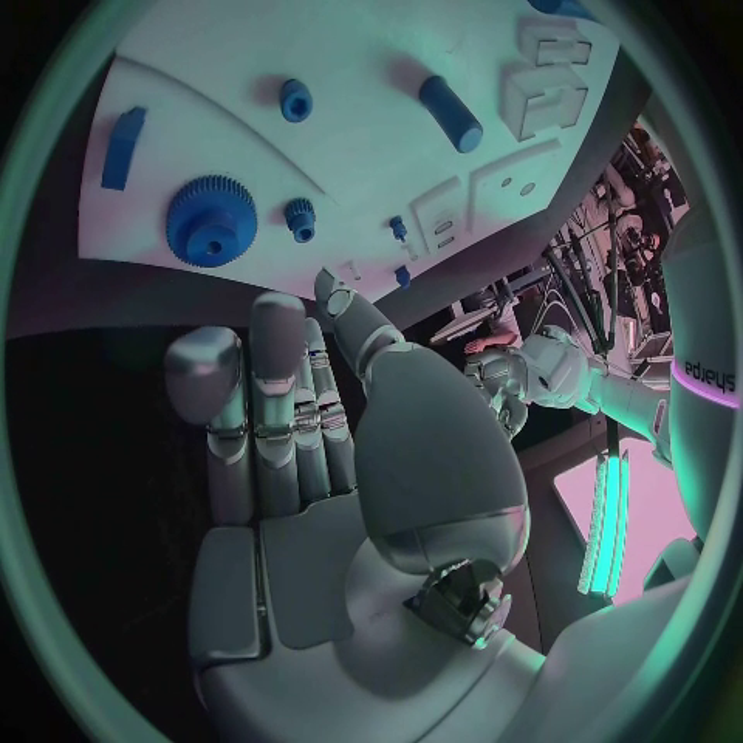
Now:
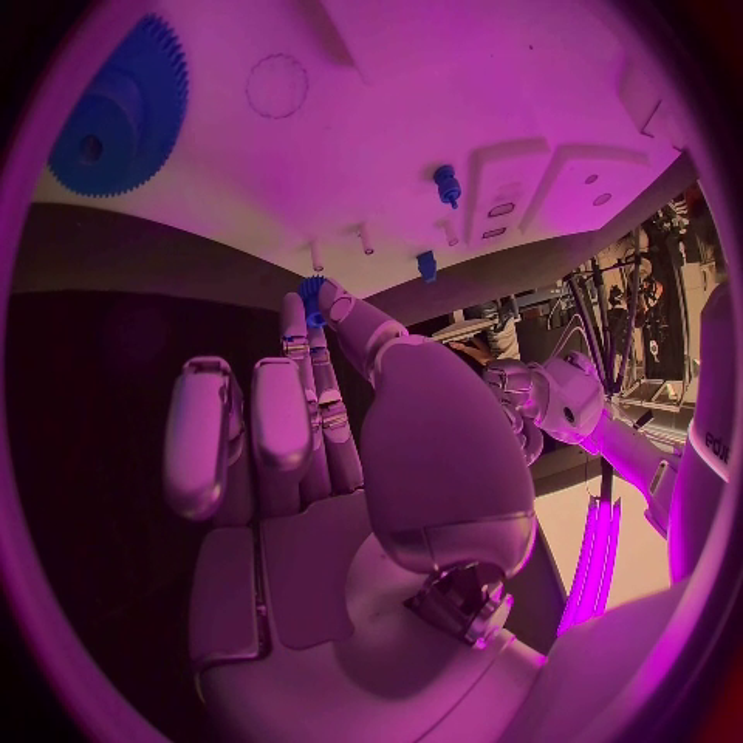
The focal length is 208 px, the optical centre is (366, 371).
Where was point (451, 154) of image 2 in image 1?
[395, 210]
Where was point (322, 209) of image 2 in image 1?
[324, 259]
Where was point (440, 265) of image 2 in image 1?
[413, 275]
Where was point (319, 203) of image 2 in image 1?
[322, 257]
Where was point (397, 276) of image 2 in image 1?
[383, 289]
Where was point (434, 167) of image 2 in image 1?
[388, 220]
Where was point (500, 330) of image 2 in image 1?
[500, 317]
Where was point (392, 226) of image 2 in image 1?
[370, 258]
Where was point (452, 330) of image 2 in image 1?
[455, 325]
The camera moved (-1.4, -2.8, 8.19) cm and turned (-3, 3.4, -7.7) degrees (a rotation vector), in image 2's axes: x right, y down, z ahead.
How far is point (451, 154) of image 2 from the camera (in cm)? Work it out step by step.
In image 1: (395, 210)
Lens distortion: too large to triangulate
Estimated depth ≈ 8.9 cm
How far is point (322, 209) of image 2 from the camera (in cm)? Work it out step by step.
In image 1: (324, 259)
Lens distortion: too large to triangulate
Estimated depth ≈ 11.7 cm
